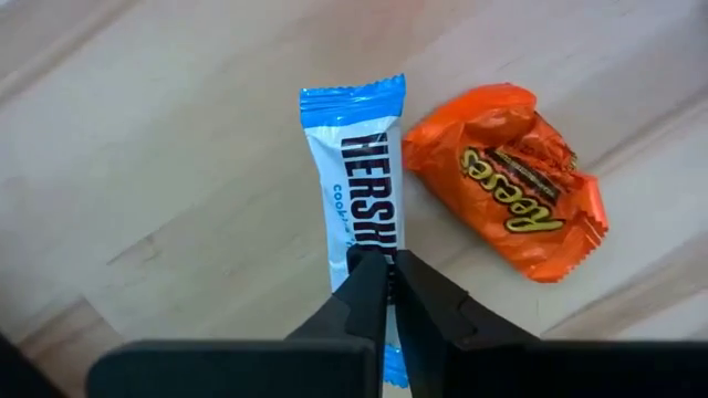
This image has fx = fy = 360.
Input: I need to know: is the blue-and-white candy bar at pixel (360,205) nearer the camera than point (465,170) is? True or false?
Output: true
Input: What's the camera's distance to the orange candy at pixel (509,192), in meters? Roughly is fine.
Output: around 0.13 m
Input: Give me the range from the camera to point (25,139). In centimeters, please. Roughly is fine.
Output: around 13 cm
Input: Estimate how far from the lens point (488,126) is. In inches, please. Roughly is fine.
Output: around 5 in
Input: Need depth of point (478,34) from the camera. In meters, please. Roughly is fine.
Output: around 0.13 m
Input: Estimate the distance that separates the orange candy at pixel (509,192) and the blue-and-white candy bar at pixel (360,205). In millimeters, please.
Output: around 60 mm
